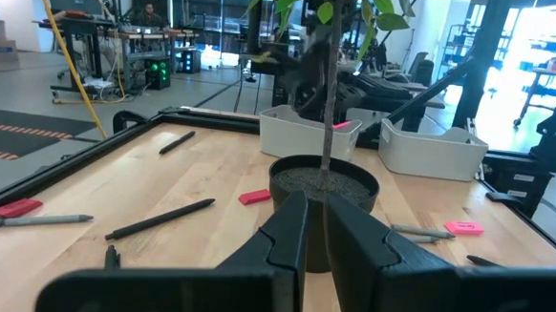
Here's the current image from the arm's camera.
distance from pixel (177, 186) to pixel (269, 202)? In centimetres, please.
15.1 cm
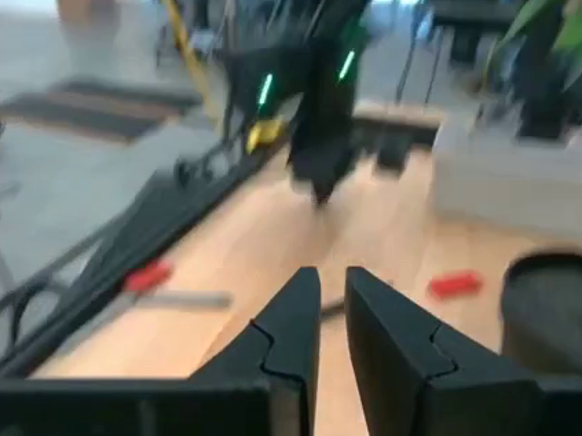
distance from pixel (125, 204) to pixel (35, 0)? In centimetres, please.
478.7 cm
